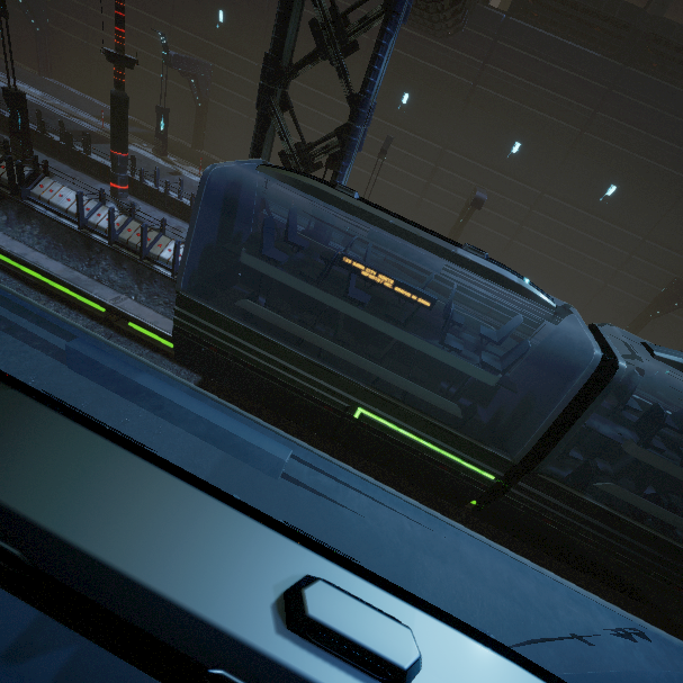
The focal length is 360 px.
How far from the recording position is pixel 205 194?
696 cm

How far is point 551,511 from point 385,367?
15.1ft

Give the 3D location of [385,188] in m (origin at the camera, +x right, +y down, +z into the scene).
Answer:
(2.72, -9.45, 22.17)

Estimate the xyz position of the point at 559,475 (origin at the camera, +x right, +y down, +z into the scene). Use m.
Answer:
(5.24, 3.21, 8.60)

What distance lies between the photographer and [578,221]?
1992cm

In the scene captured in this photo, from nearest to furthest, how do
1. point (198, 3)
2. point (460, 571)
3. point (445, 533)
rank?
point (460, 571) → point (445, 533) → point (198, 3)

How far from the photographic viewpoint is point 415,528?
8.97 m

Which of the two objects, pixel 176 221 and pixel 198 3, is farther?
pixel 198 3

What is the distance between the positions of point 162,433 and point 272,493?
298 centimetres

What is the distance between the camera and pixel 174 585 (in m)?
1.25

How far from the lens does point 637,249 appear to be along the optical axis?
19807mm

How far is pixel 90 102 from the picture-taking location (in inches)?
945

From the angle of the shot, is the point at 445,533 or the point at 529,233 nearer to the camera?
the point at 445,533

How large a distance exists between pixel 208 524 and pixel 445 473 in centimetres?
750

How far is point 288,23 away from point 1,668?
474 inches

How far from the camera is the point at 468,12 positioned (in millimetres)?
16910

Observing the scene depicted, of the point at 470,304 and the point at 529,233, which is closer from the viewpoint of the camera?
the point at 470,304

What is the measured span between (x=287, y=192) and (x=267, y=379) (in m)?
18.8

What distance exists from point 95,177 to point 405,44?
16.5 meters

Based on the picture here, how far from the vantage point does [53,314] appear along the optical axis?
10.3 meters

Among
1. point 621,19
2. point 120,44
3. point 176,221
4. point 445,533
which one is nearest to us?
point 445,533

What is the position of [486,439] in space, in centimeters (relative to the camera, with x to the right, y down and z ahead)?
(353, 238, 872)

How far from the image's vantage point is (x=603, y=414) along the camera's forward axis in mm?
8005
